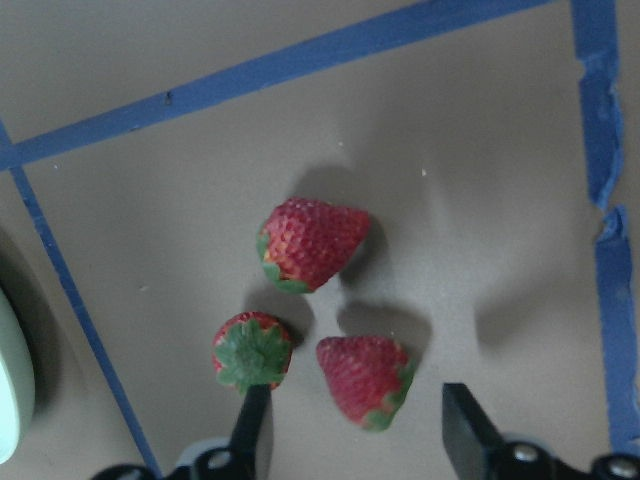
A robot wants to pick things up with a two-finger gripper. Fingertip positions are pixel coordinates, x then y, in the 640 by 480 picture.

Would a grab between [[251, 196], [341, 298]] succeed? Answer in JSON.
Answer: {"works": true}

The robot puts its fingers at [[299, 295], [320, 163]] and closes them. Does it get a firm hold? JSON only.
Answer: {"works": true}

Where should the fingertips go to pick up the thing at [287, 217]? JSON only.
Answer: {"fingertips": [[264, 177], [367, 283]]}

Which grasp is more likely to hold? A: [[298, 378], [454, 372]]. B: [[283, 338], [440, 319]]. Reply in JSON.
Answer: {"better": "A", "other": "slips"}

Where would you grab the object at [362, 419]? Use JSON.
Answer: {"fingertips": [[326, 389], [421, 331]]}

